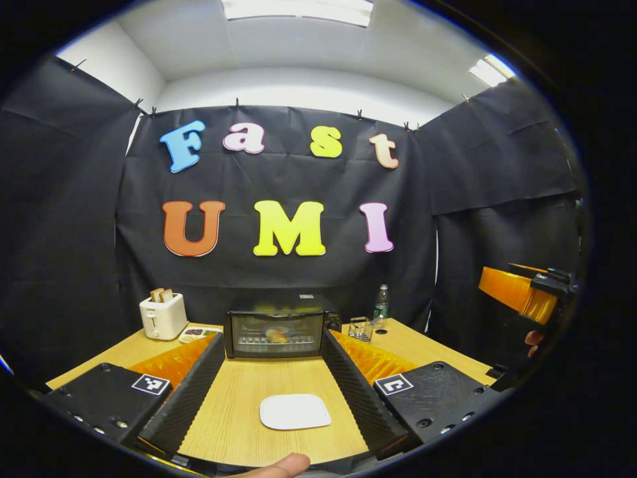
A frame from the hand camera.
How much farther the spot at [317, 275] is than the small divided dish at [194, 332] from the camera: 16 in.
Of the spot at [207, 277] and the white toaster at [162, 315], the more remote from the camera is the spot at [207, 277].
As far as I can tell, the spot at [237, 83] is 40 in from the camera.
The camera sees the bottle at [381, 303] at a depth of 31 in.
